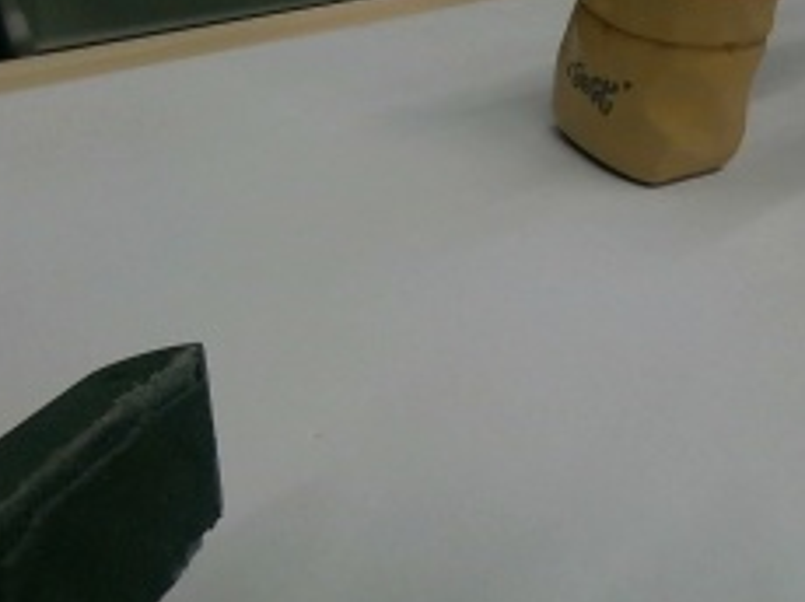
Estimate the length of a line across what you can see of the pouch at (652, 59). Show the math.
Real size: about 7.7 cm
Opposite edges: (565, 36), (751, 86)
Size in the image = sqrt((751 - 565)^2 + (86 - 36)^2) = 193 px
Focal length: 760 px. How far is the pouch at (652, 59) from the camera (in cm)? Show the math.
Depth = focal length * real size / size in the image = 760 * 7.7 / 193 = 30.3 cm
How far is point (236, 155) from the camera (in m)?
0.301
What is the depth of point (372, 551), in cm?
16.9
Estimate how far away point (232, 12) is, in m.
1.719
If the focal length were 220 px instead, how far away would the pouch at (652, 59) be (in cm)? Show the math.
Depth = focal length * real size / size in the image = 220 * 7.7 / 193 = 8.8 cm
